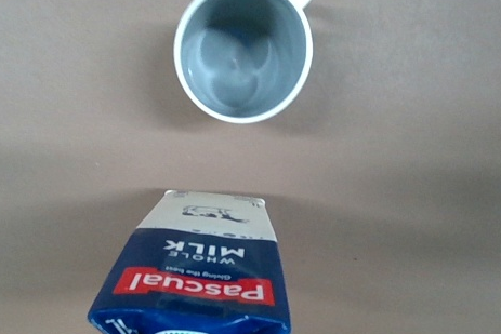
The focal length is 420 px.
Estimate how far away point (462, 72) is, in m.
0.342
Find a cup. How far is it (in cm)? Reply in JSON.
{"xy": [244, 40], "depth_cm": 32.7}
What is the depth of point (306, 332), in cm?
40.3
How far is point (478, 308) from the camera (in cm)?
39.9
